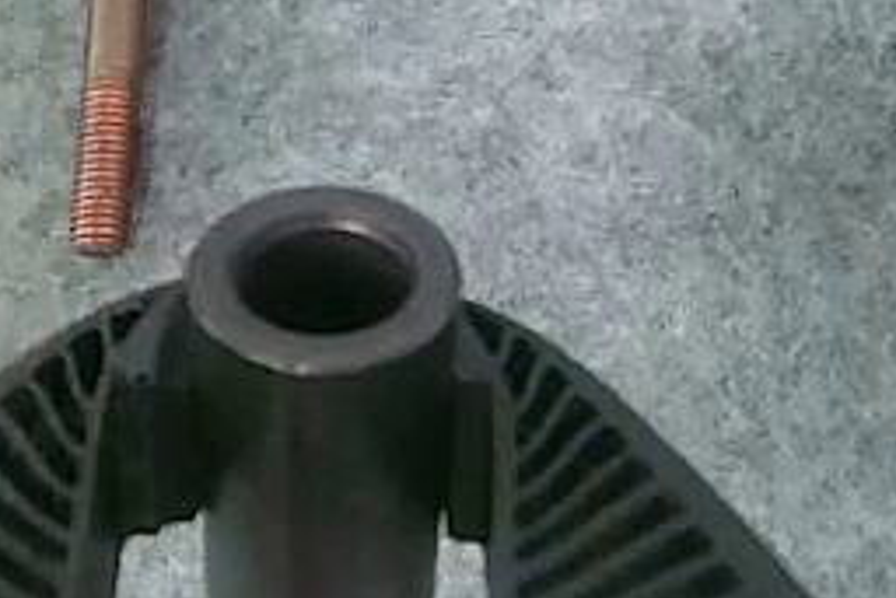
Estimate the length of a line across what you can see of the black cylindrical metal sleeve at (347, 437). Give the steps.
Actual span: about 1.8 cm
Opposite edges: (201, 437), (449, 437)
Span in pixels = 449 - 201 = 248 px
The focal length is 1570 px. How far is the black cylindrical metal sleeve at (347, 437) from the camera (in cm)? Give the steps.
Distance = focal length * actual span / span in pixels = 1570 * 1.8 / 248 = 11.4 cm
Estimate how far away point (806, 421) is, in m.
0.215
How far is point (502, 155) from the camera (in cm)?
24.2
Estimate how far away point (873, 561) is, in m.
0.207
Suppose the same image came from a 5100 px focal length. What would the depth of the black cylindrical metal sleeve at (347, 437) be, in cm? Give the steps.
Distance = focal length * actual span / span in pixels = 5100 * 1.8 / 248 = 37.0 cm
